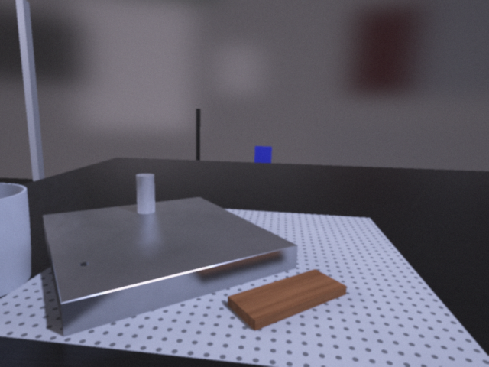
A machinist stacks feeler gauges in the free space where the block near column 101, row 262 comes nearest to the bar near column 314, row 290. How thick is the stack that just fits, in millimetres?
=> 21 mm.
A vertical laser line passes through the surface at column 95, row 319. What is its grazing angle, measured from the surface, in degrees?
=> 0 deg.
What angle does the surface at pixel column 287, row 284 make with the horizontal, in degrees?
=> 0 deg.
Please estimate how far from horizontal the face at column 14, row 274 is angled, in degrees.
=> 86 deg.
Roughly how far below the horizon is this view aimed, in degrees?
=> 11 deg.
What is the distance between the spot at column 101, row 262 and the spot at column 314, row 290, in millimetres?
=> 165 mm.
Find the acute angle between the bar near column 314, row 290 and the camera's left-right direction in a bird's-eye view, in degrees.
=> 34 deg.
